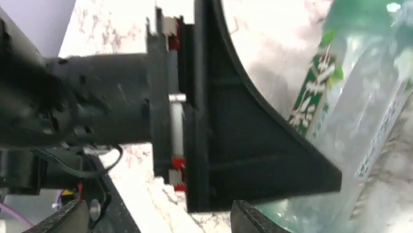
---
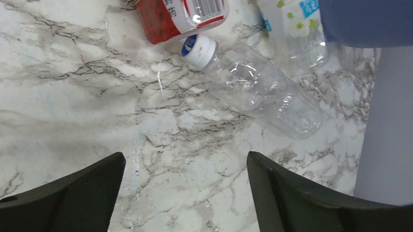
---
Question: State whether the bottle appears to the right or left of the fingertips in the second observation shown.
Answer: Right.

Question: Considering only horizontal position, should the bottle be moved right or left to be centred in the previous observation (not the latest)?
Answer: Left.

